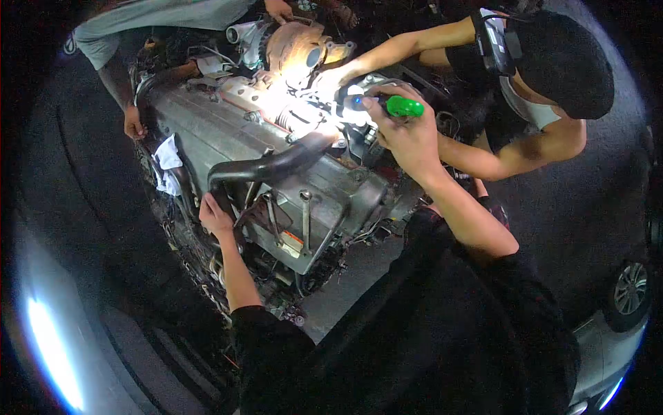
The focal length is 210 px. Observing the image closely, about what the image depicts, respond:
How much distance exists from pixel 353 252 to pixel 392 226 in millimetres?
728

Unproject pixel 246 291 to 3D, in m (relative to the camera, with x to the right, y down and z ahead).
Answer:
(-0.210, 0.166, 0.431)

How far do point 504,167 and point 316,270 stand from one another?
1.23m

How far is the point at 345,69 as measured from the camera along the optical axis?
51.5 centimetres

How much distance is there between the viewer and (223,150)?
0.43 meters

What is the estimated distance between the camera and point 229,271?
0.44m

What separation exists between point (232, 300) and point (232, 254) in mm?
112

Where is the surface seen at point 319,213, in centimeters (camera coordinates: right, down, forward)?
(-3.9, -0.9, 43.3)

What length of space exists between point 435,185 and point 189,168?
0.67 metres

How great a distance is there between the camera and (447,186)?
257mm

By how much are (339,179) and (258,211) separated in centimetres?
21.0

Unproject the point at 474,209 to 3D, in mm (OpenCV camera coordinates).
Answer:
(195, -13, 260)

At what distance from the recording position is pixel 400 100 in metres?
0.21

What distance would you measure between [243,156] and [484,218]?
0.50m

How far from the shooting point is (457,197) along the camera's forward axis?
0.26 meters

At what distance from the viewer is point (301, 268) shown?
58.9 cm

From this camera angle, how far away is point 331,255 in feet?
4.77

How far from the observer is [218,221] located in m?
0.45
